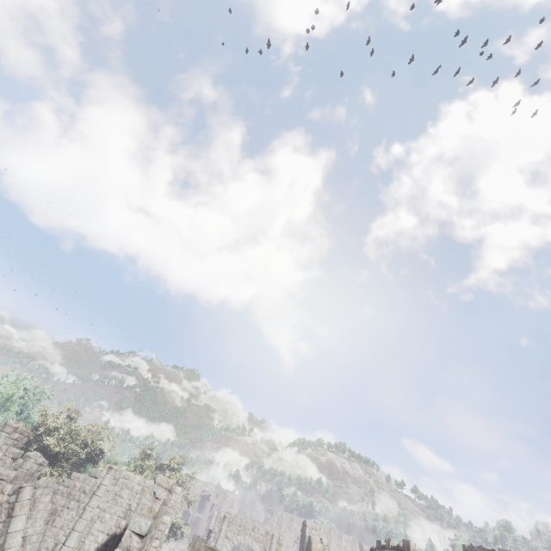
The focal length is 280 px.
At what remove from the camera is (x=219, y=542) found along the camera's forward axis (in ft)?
95.9

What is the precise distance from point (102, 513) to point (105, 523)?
0.63 m

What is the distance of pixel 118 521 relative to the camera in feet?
61.0

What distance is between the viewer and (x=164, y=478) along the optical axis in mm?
12844

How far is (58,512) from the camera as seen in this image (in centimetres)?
1816

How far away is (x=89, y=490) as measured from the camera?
19.2 m

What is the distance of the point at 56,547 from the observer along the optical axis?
17.1 metres

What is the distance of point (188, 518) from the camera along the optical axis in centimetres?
6134

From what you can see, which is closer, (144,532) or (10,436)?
(144,532)

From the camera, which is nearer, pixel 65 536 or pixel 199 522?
pixel 65 536

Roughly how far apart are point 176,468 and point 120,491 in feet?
29.1

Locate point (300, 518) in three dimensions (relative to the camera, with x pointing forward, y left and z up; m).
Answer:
(55.78, -4.97, -49.24)

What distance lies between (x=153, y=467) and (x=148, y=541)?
17.1 meters

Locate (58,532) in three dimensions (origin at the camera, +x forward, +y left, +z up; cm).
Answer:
(1761, 1389, -1643)

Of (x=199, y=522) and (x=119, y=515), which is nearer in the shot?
(x=119, y=515)

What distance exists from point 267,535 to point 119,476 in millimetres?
20279

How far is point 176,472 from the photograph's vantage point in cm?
2778

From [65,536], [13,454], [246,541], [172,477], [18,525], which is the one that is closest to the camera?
[18,525]

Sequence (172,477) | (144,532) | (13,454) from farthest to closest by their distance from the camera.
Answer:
(172,477)
(13,454)
(144,532)

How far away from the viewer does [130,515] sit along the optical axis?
1889 centimetres

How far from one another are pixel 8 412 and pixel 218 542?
26.0 metres

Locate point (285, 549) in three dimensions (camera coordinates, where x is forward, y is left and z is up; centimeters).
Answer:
(5256, -189, -5232)

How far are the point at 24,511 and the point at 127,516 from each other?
691 cm
